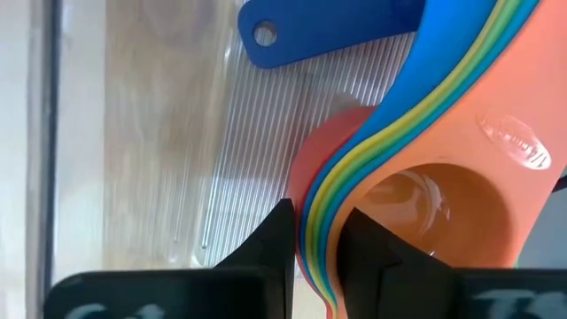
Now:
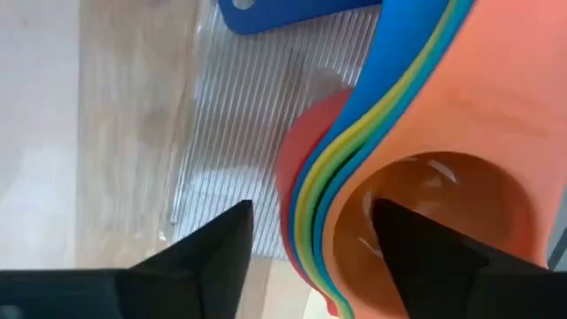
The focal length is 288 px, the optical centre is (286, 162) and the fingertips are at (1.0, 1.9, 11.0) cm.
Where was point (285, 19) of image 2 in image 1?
[307, 52]
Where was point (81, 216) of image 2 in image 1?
[109, 239]
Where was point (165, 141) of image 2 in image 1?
[185, 160]
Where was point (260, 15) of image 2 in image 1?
[282, 50]
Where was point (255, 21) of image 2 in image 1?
[278, 56]
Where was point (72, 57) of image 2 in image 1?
[98, 92]
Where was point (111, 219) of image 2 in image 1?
[135, 238]
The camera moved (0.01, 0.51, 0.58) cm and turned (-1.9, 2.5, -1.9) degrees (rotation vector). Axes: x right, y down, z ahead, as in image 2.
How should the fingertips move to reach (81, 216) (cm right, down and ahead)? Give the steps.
Match in image 1: (109, 239)
Lens distortion: small
With the camera's turn undone = (109, 239) rotated by (1.9, -2.5, 1.9) degrees = (90, 225)
Parallax in x = 90 − 81 = 9 px, too small to triangulate
Depth by eye ≈ 14.5 cm
Right of the camera = (x − centre x) × depth ÷ focal length = (81 − 286) × 14.5 ÷ 288 = -10.3 cm
Down from the camera = (y − centre y) × depth ÷ focal length = (216 − 162) × 14.5 ÷ 288 = 2.7 cm
Offset = (right, down, depth) − fingertips = (-10.3, 2.7, 14.5) − (1.0, 1.9, 11.0) = (-11.3, 0.8, 3.5) cm
Between the fingers? no
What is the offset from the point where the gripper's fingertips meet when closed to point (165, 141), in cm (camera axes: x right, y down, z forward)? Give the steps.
Match in image 1: (185, 160)
Lens distortion: small
With the camera's turn undone = (185, 160) rotated by (1.9, -2.5, 1.9) degrees = (171, 147)
Parallax in x = 171 − 165 = 6 px, too small to triangulate
Depth by eye ≈ 14.1 cm
Right of the camera = (x − centre x) × depth ÷ focal length = (165 − 286) × 14.1 ÷ 288 = -5.9 cm
Down from the camera = (y − centre y) × depth ÷ focal length = (141 − 162) × 14.1 ÷ 288 = -1.0 cm
Offset = (right, down, depth) − fingertips = (-5.9, -1.0, 14.1) − (1.0, 1.9, 11.0) = (-6.9, -2.9, 3.1) cm
Between the fingers? no
